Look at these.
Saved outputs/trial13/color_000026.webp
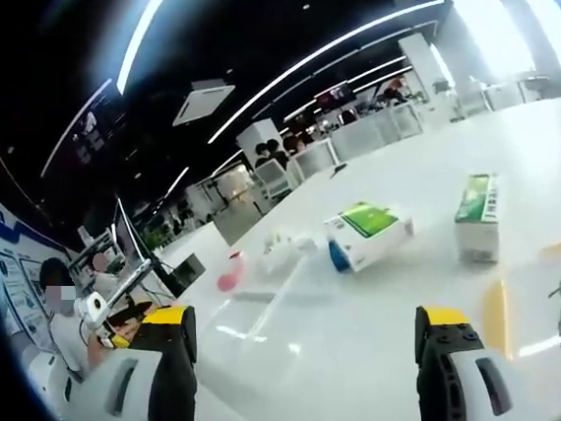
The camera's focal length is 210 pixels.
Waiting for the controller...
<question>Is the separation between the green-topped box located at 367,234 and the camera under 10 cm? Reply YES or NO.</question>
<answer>NO.</answer>
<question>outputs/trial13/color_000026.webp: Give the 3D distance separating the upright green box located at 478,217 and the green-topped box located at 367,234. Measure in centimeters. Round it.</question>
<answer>13</answer>
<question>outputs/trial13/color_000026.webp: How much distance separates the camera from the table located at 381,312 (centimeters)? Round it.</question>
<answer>18</answer>
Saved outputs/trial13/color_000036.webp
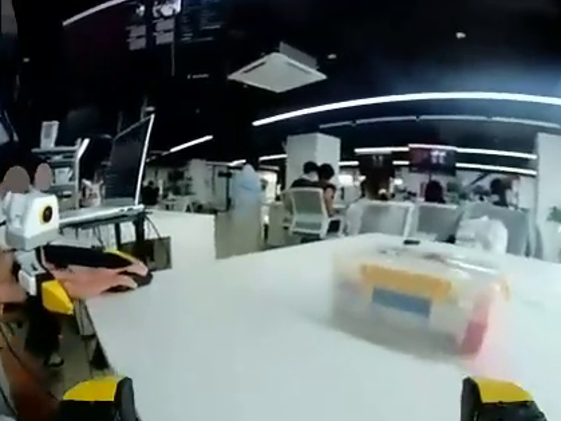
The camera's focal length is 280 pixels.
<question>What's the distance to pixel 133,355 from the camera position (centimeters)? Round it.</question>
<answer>26</answer>
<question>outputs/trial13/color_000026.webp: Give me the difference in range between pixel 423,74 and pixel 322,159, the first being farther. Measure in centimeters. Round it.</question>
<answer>144</answer>
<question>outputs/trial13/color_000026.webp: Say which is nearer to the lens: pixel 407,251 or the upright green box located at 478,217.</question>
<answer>upright green box located at 478,217</answer>
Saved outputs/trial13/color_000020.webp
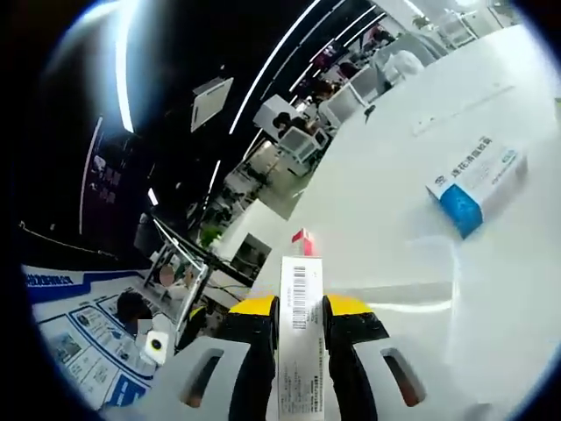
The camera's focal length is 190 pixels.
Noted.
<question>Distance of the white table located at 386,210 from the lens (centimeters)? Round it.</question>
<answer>27</answer>
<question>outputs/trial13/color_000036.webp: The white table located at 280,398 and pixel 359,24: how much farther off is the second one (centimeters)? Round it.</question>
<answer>230</answer>
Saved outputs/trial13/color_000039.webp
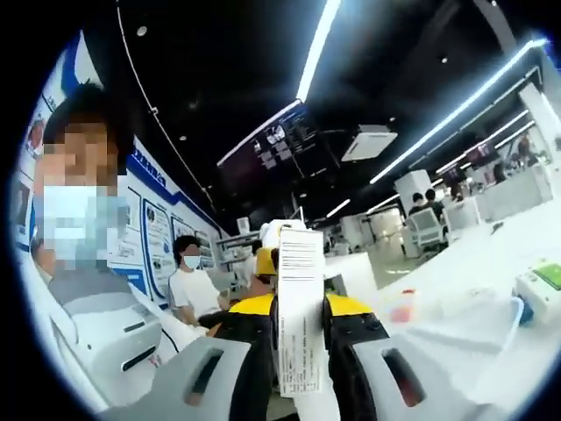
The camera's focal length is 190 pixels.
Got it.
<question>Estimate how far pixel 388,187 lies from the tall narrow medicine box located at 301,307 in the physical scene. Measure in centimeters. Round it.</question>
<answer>571</answer>
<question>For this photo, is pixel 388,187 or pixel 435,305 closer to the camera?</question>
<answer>pixel 435,305</answer>
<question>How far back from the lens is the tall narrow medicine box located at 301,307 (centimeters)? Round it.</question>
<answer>10</answer>
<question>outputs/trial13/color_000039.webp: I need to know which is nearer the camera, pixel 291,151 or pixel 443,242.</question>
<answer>pixel 291,151</answer>
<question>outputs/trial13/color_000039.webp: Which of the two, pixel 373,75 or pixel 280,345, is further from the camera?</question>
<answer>pixel 373,75</answer>
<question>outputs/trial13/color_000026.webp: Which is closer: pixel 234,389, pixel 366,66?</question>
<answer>pixel 234,389</answer>
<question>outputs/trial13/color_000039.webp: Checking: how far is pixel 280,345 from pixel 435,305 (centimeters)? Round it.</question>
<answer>40</answer>
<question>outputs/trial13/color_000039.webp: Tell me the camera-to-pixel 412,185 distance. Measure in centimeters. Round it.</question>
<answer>464</answer>
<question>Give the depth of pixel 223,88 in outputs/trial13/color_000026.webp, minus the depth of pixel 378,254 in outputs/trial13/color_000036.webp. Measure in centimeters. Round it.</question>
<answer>256</answer>
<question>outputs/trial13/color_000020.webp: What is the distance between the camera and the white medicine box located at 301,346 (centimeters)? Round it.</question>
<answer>9</answer>
